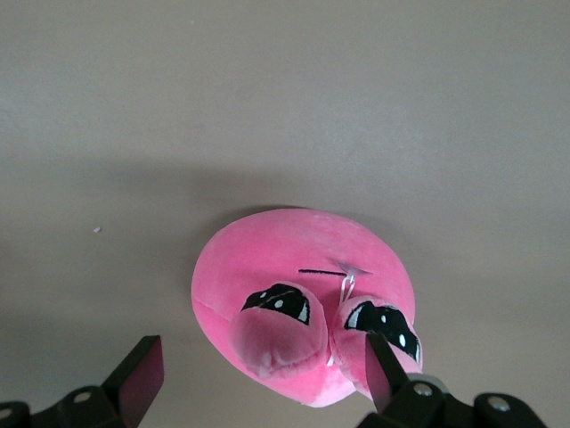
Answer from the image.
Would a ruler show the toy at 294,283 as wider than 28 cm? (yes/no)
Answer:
No
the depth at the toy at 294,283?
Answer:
Approx. 22 cm
